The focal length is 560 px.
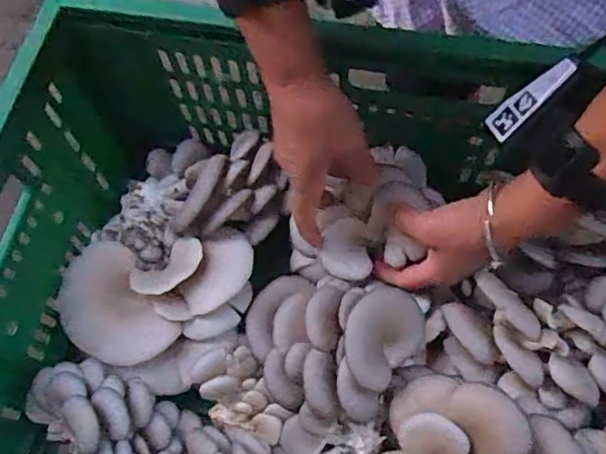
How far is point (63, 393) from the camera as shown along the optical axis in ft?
1.378

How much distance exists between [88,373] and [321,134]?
0.857 ft

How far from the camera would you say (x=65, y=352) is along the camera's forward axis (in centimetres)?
50.3

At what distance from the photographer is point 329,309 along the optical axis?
1.453ft

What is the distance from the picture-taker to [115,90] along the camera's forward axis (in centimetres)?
54.6

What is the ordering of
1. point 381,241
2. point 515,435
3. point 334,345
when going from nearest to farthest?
point 515,435
point 334,345
point 381,241

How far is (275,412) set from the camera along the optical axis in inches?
17.82

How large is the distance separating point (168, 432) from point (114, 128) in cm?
29.8

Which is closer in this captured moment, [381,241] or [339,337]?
[339,337]

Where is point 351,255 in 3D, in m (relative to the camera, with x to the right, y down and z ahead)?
(0.041, 0.026, 0.479)

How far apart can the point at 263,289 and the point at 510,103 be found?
0.250 meters

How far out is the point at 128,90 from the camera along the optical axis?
0.565 m

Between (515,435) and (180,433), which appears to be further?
(180,433)

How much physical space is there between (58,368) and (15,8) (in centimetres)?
140.5

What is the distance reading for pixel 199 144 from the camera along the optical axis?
1.865 ft

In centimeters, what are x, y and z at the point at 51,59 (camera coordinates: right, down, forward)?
(-19.5, -12.8, 44.5)

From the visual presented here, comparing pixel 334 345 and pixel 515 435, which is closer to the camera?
pixel 515 435

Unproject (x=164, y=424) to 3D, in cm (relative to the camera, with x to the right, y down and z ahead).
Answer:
(-11.3, 16.2, 44.3)

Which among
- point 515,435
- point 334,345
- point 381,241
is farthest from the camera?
point 381,241

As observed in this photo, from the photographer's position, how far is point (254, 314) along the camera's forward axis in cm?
48.3

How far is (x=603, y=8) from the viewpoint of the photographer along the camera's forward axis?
52.1cm

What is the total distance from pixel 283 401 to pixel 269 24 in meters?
0.285

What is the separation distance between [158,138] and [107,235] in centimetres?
14.8
